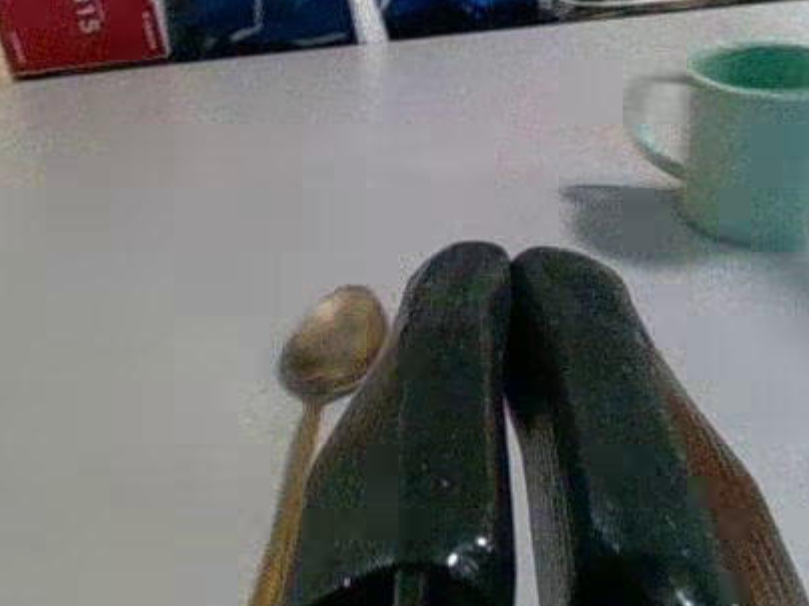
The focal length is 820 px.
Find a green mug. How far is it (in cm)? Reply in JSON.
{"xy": [775, 109], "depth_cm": 35.6}
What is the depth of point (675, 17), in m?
0.759
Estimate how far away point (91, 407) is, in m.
0.323
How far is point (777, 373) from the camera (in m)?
0.313
